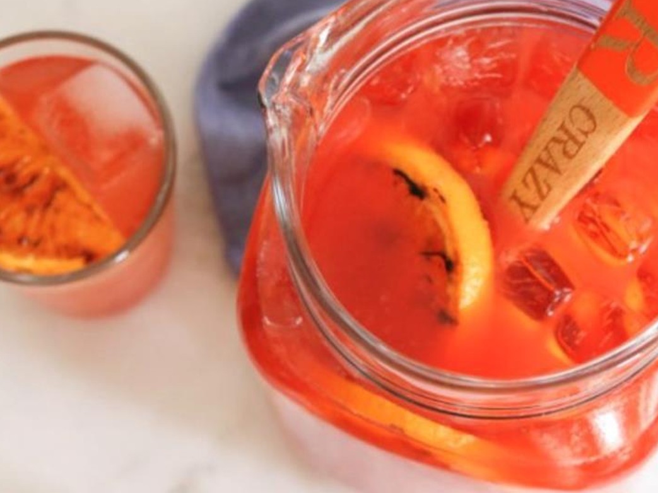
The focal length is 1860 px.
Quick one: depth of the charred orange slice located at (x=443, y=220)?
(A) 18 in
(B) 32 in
A
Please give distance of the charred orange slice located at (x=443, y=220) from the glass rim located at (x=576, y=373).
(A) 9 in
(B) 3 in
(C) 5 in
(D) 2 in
D
